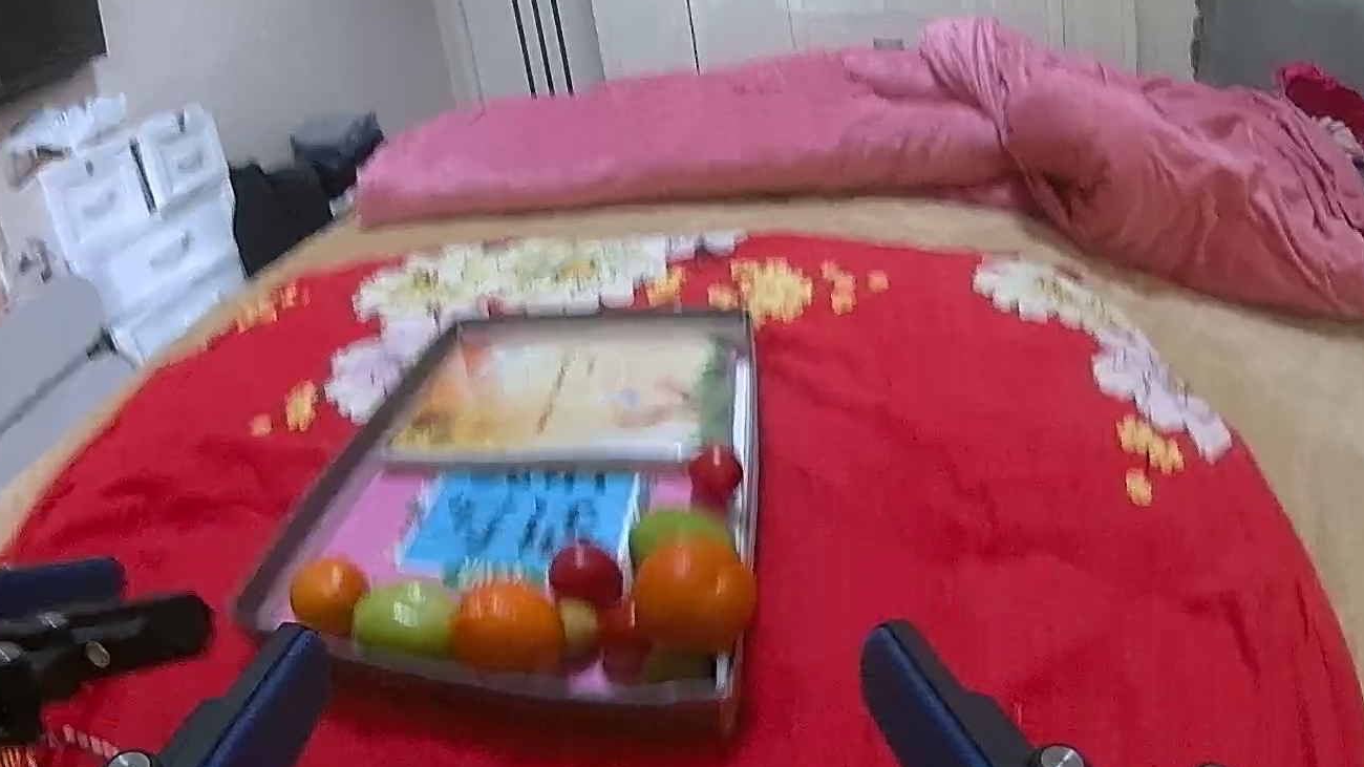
Question: Can you see whether the orange seen at (697, 594) or the pink quilt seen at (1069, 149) is farther from the camera?
Answer: the pink quilt

Question: the orange seen at (697, 594) broader than 3.2 inches
Answer yes or no.
Answer: no

